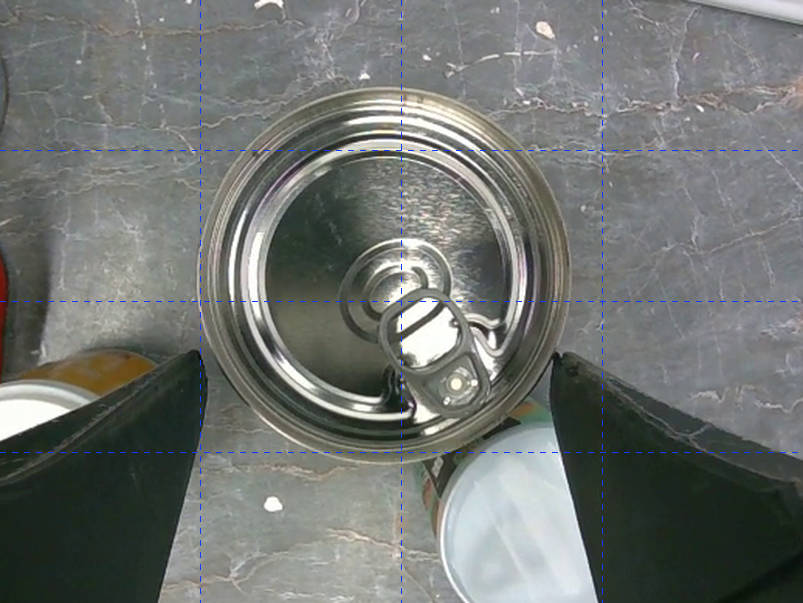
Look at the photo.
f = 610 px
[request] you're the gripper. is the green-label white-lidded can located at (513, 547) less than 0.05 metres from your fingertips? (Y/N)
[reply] N.
